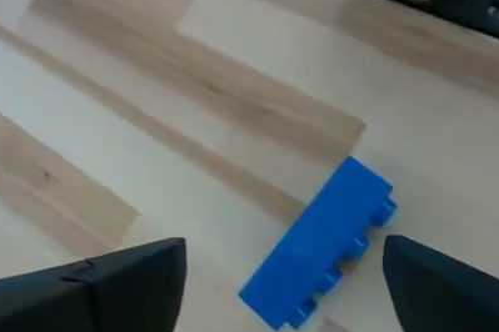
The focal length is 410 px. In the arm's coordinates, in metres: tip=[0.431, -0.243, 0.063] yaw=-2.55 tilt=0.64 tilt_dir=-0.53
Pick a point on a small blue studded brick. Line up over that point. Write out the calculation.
Small blue studded brick: at (322, 247)
Going straight down, the gripper lands at: (308, 260)
Error right in the picture ≈ 0.005 m
Error up in the picture ≈ 0.004 m
Picture right, in the arm's axes = (cos(yaw), sin(yaw)) = (cos(-2.55), sin(-2.55)) = (-0.830, -0.558)
Picture up, in the arm's axes = (-sin(yaw), cos(yaw)) = (0.558, -0.830)
Move = error right · picture right + error up · picture up = 0.005 · (-0.830, -0.558) + 0.004 · (0.558, -0.830) = (-0.002, -0.006) m
Target = tip + move = (0.431, -0.243) + (-0.002, -0.006) = (0.429, -0.249) m
Distance to move = √((-0.002)² + (-0.006)²) = 0.006 m
Lined up before moving (within 0.02 m)? 0.006 < 0.02, so yes
